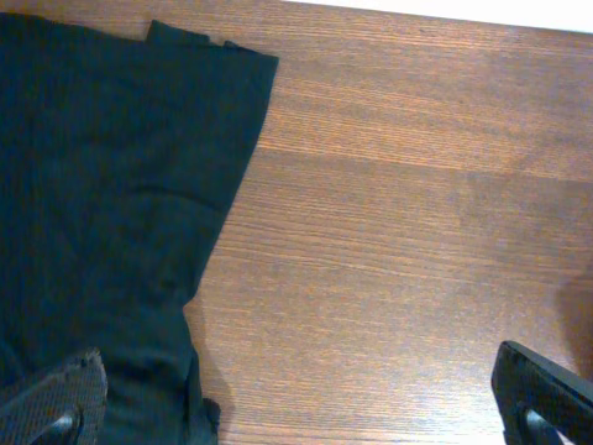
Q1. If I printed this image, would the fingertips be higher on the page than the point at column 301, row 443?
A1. yes

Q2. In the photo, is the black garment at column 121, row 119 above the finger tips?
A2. yes

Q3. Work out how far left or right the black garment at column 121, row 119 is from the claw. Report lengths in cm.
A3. 16.6 left

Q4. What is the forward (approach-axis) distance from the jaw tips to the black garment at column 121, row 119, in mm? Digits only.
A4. 301

